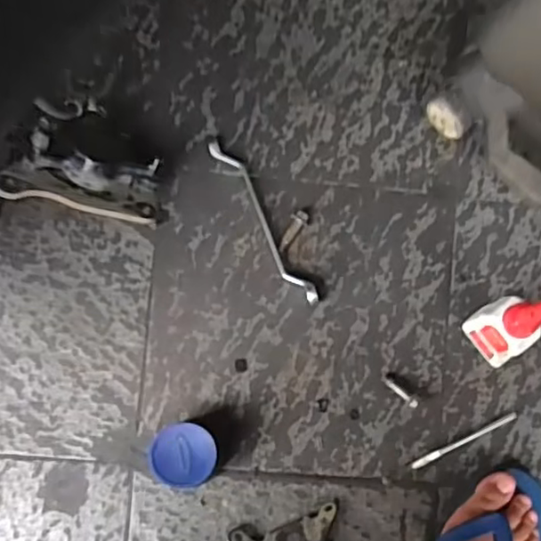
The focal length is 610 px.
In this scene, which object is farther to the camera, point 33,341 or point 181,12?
point 181,12

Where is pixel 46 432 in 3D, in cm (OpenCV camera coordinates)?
(-21.4, 16.2, 62.9)

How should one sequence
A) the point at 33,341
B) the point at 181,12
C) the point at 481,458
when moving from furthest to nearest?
the point at 181,12
the point at 33,341
the point at 481,458

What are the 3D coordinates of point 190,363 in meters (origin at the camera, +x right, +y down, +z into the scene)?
(-0.077, 0.095, 0.629)

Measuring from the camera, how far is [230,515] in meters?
0.587

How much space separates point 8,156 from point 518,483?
557mm

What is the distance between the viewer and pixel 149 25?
720 millimetres

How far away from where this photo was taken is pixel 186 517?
0.593 m

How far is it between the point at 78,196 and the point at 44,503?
11.46 inches

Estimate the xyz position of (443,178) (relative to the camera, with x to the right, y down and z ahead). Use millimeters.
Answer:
(185, -97, 653)

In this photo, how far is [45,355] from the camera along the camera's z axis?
645 mm

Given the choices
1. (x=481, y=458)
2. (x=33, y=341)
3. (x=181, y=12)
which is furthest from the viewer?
(x=181, y=12)

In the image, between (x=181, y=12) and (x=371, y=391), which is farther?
(x=181, y=12)

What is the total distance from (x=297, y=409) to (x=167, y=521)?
0.166 metres

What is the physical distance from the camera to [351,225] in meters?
0.649

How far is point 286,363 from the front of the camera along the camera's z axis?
2.031 feet

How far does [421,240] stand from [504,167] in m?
0.113

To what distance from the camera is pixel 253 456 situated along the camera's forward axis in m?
0.601

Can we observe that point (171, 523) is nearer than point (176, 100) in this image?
Yes

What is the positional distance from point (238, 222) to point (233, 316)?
9.6 centimetres

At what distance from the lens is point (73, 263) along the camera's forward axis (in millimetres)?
668

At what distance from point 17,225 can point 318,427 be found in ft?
1.182

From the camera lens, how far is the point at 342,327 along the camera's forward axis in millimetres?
623
